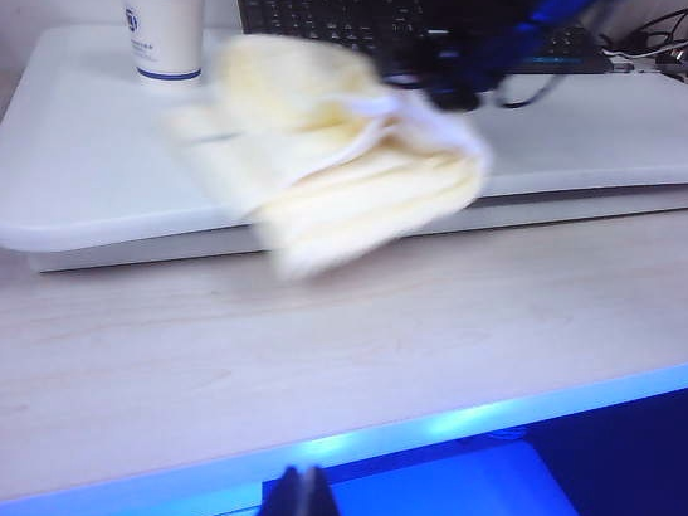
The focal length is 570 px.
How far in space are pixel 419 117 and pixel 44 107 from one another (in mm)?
285

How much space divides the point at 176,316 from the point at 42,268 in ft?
0.300

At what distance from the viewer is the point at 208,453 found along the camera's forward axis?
0.269m

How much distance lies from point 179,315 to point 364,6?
1.522 feet

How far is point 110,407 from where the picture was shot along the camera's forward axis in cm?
28.6

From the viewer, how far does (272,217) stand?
34.0cm

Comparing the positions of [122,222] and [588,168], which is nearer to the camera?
[122,222]

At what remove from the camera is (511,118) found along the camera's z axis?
0.522 m

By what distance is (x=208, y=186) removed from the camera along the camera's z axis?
1.197 feet

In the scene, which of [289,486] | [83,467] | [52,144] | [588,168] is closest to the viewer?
[289,486]

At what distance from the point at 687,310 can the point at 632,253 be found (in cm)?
7.2

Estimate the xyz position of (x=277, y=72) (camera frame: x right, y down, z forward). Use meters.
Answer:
(-0.048, -0.134, 0.413)

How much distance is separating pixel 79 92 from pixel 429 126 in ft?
0.963

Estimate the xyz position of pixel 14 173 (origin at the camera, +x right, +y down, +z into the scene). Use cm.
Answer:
(-19.9, -5.2, 35.4)

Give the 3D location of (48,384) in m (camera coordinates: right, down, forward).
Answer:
(-0.148, 0.063, 0.294)

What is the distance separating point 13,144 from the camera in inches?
15.16

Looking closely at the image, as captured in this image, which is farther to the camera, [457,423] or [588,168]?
[588,168]

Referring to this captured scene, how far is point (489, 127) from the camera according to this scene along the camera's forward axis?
1.634 feet

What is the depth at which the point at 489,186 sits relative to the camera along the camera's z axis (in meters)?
0.424

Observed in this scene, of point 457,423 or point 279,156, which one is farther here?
point 279,156

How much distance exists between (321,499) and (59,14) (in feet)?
2.319

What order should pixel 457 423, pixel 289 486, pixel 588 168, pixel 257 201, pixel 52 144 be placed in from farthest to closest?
pixel 588 168 > pixel 52 144 > pixel 257 201 > pixel 457 423 > pixel 289 486

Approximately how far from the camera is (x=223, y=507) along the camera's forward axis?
0.527 meters
